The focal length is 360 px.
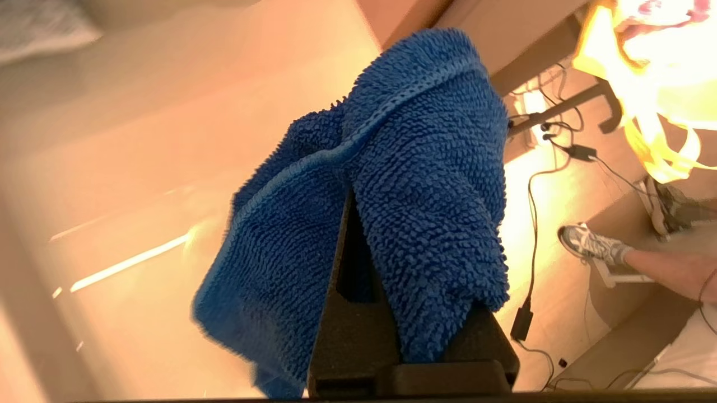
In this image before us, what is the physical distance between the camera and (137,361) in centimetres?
29.9

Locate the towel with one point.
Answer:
(426, 168)

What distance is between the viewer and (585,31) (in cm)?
53.5

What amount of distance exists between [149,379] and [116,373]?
0.085 feet

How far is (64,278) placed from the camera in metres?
0.294

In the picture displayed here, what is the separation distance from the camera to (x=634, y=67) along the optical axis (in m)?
0.560

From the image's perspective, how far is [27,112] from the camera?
0.993 feet

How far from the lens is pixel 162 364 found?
0.303 metres

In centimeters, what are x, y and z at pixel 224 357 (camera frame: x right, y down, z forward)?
(-11.9, 13.7, 31.7)

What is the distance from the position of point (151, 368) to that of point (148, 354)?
12 mm

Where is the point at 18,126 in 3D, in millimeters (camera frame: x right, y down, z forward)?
(-287, -64, 300)

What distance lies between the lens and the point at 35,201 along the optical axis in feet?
0.971

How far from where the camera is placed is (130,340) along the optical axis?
0.983 feet
